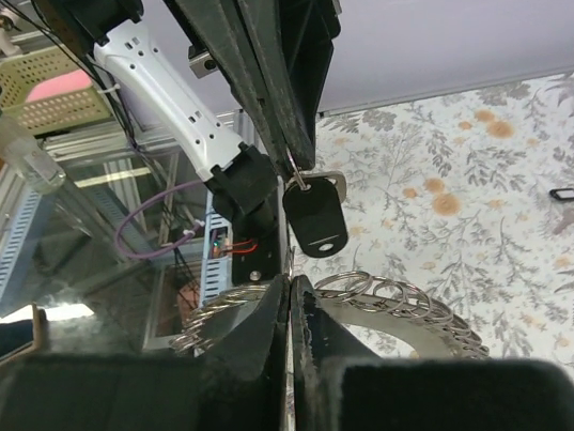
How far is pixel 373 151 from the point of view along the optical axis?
27.48 inches

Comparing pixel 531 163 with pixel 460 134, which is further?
pixel 460 134

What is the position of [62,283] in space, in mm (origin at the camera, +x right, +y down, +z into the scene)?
(-353, 108, 657)

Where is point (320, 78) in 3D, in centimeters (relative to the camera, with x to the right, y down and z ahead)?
(1.5, -6.1, 19.0)

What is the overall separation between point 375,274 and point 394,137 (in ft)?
0.875

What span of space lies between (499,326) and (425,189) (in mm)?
227

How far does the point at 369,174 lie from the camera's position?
0.668 metres

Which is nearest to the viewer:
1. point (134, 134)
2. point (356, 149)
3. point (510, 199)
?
point (510, 199)

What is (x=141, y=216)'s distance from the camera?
714mm

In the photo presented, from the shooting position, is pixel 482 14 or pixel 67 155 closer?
pixel 482 14

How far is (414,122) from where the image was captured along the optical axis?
2.364ft

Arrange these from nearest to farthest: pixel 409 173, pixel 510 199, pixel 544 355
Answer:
1. pixel 544 355
2. pixel 510 199
3. pixel 409 173

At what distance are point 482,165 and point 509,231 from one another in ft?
0.413

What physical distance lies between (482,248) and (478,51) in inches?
16.38

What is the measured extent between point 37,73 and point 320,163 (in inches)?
31.63

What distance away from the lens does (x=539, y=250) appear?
530 mm

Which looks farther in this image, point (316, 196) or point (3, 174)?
point (3, 174)

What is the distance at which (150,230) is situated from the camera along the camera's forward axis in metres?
0.691

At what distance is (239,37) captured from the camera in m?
0.154

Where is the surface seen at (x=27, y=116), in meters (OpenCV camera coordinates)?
(-0.558, -0.214, 0.908)

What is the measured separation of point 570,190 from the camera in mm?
573

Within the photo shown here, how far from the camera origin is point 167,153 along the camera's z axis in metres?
0.808

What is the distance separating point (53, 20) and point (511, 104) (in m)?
0.677
